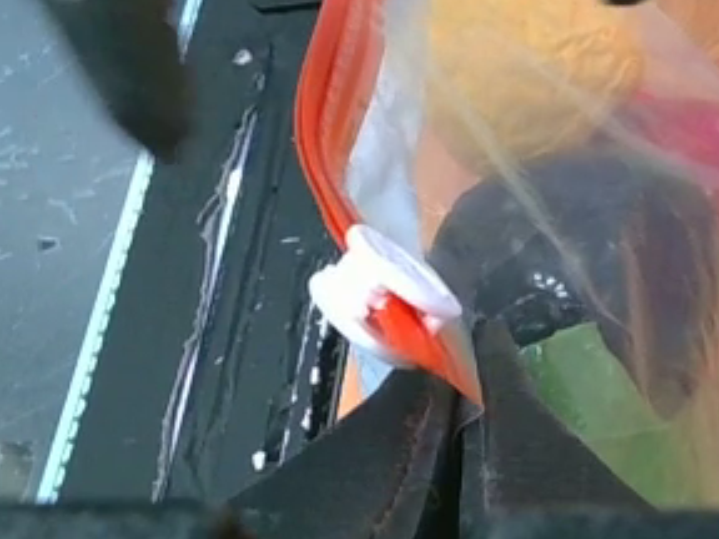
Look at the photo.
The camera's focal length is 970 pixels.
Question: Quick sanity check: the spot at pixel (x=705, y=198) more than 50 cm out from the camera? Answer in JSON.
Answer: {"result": false}

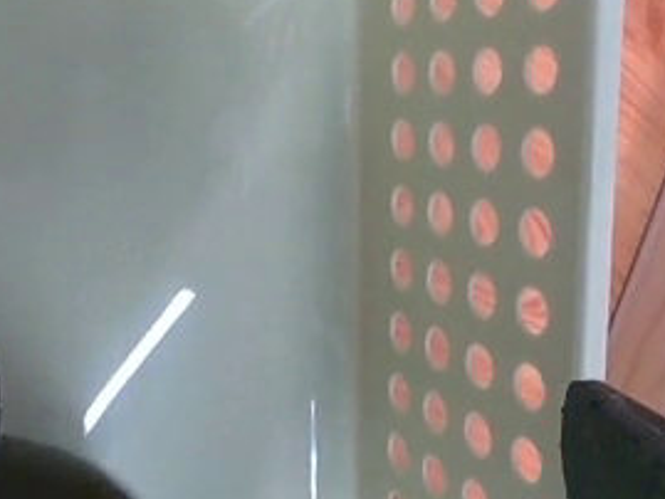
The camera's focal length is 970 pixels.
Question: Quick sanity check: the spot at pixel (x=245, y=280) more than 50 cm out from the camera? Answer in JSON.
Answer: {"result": false}

